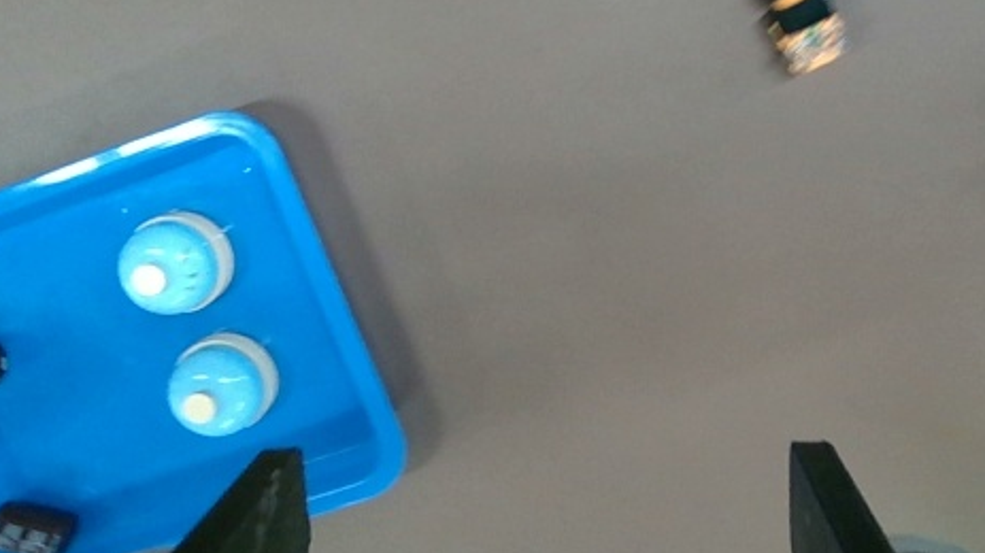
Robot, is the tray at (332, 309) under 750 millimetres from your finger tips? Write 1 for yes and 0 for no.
1

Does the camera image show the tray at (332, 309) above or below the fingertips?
above

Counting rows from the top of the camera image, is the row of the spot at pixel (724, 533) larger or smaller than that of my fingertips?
larger

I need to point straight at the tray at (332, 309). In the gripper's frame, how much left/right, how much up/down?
left 151 millimetres, down 70 millimetres

